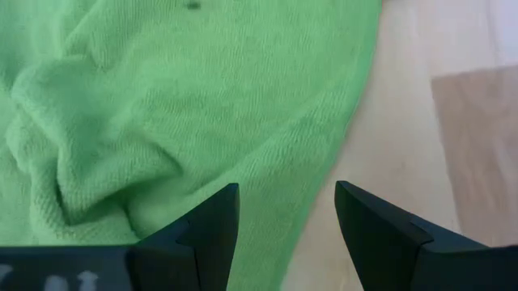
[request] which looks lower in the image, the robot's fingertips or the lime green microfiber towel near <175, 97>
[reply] The robot's fingertips are lower in the image.
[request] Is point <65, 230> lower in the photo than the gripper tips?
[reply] Yes.
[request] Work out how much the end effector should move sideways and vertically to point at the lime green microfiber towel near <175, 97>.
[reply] Approximately 60 millimetres left and 31 millimetres up.
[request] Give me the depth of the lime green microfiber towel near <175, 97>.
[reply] Approximately 152 millimetres.
